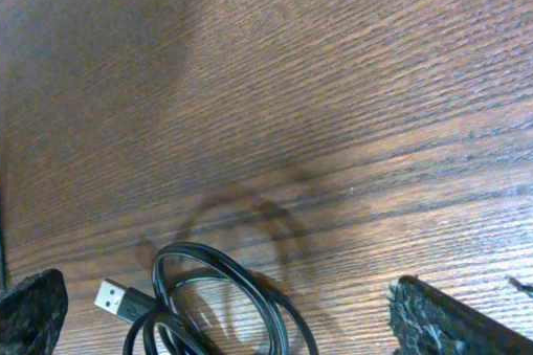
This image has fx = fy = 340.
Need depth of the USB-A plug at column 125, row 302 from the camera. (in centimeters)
15.1
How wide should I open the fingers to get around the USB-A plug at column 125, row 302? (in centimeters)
1.3
